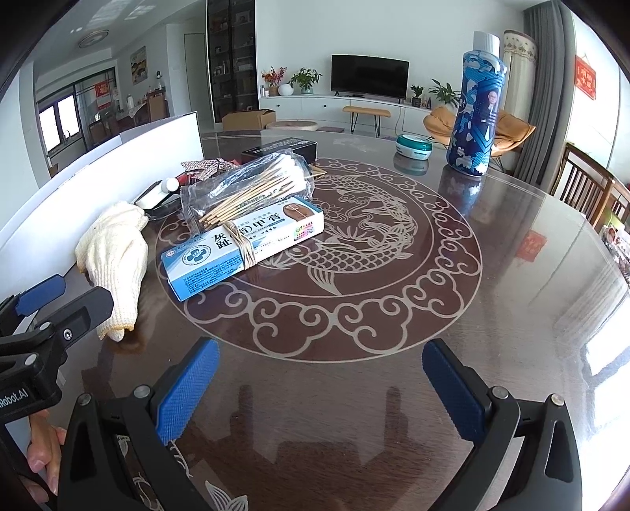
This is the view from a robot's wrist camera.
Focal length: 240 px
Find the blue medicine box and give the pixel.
[244, 244]
